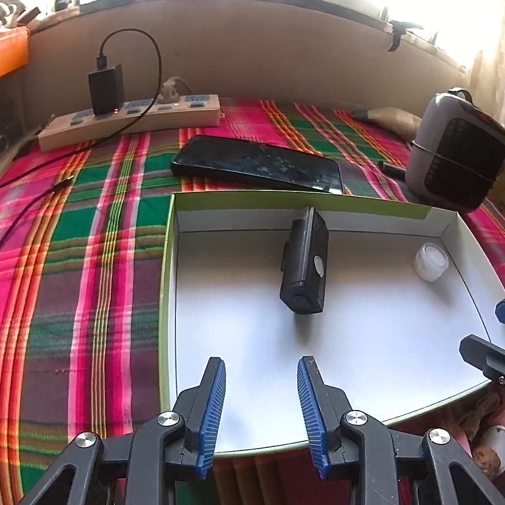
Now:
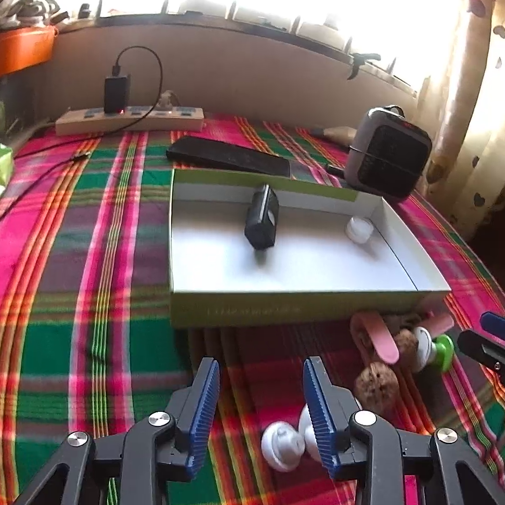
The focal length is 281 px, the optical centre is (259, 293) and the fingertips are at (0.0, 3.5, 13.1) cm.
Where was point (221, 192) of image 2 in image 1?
[246, 218]
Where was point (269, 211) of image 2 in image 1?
[316, 254]
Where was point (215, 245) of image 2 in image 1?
[239, 313]
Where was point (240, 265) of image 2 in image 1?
[275, 344]
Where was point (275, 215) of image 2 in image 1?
[323, 258]
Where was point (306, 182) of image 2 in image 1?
[362, 198]
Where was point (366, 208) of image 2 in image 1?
[435, 226]
